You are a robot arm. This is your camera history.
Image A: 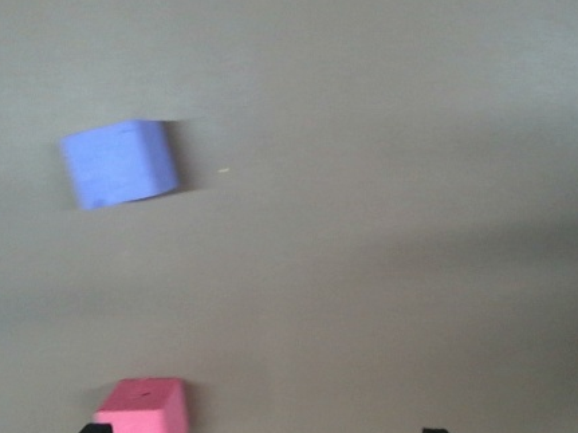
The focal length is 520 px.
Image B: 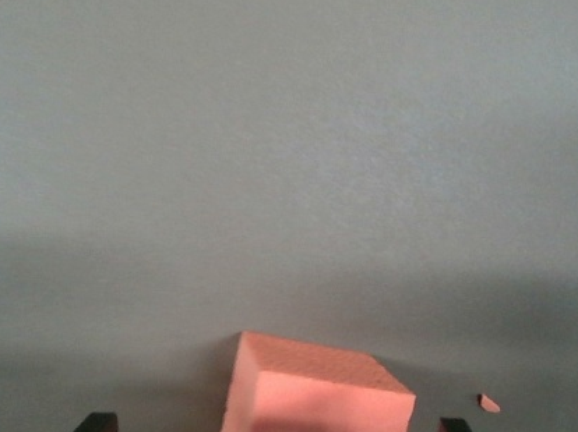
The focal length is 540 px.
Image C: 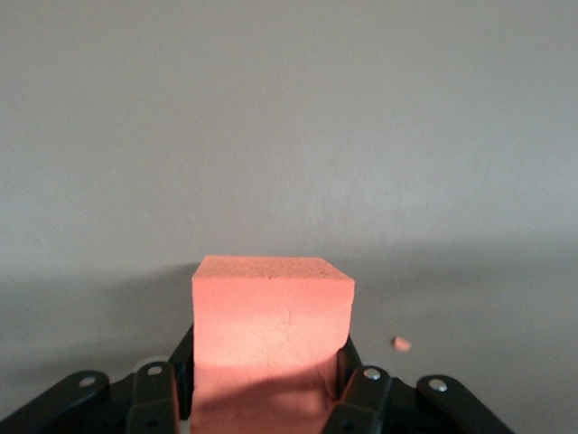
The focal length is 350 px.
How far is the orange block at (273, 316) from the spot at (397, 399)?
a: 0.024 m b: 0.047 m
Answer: b
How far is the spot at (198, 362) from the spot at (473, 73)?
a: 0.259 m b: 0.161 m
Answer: a
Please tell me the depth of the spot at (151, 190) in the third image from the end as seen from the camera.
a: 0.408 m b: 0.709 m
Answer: a
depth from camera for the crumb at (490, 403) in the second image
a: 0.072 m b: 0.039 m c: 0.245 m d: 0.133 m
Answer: c
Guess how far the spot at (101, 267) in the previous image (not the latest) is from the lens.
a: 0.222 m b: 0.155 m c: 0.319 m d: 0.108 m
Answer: a
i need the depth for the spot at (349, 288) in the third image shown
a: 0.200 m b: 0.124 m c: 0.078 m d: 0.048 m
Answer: b
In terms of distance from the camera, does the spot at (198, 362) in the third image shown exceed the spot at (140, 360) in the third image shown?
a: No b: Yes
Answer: a
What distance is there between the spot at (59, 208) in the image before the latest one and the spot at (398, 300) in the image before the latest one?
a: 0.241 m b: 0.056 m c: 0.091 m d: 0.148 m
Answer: d
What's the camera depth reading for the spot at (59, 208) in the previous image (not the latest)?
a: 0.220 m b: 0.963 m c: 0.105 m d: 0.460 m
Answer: a
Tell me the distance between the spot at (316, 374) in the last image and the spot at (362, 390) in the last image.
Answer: 0.024 m
